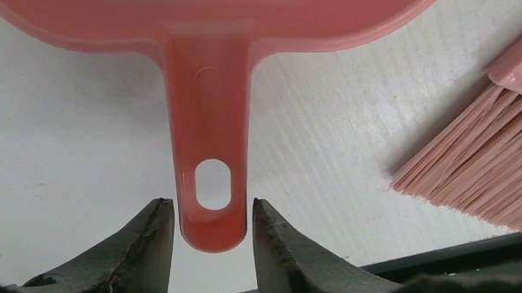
State whether the brush seen at x=499, y=169 appears left or right of the gripper. Return JSON.
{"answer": "right"}
What's the approach distance from the fingertips to the brush seen at x=499, y=169? I need it in centimeters. A rough figure will do. Return JSON.
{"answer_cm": 2}
how far r the fingers from the pink dustpan seen at x=206, y=5
I need it in centimeters. A rough figure will do. Return JSON.
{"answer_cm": 7}
